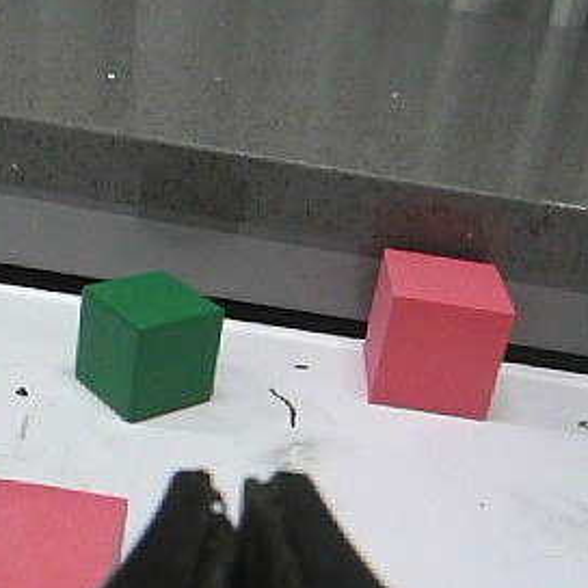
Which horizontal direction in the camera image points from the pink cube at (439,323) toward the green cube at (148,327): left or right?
left
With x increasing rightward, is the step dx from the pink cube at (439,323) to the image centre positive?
no
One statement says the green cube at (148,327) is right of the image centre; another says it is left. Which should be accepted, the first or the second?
the second
